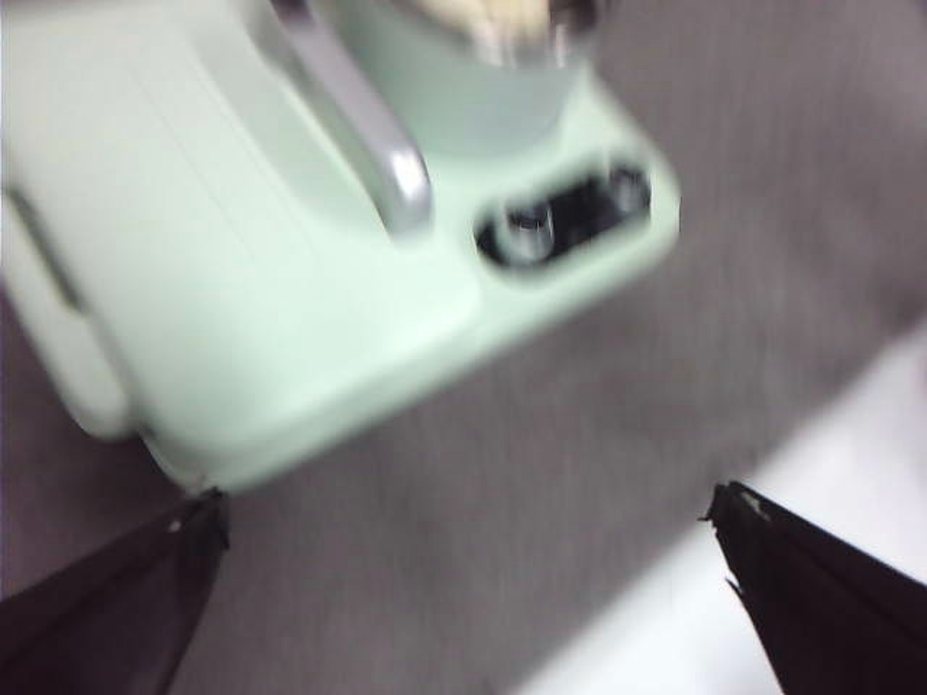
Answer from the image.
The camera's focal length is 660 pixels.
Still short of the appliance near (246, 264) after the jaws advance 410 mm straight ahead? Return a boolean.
false
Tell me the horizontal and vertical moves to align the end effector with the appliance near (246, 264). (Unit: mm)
left by 104 mm and up by 2 mm
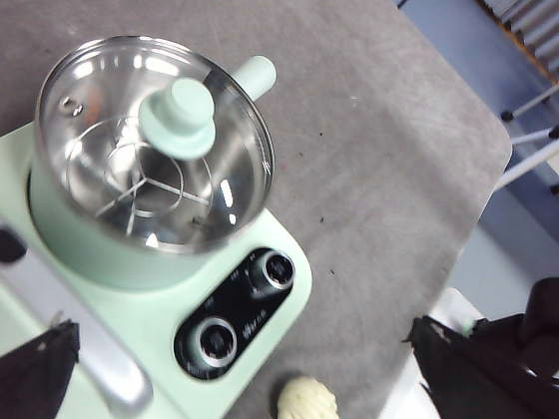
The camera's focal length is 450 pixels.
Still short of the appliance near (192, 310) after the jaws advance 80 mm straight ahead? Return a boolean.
true
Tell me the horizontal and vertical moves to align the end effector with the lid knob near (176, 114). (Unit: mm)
left by 42 mm and up by 39 mm
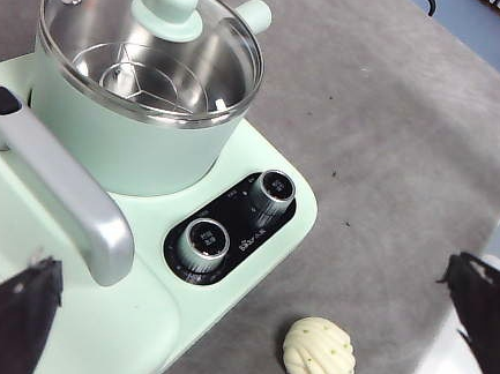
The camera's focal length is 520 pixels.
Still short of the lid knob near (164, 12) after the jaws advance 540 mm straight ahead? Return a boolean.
false
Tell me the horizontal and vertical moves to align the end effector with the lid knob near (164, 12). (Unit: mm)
left by 61 mm and up by 33 mm
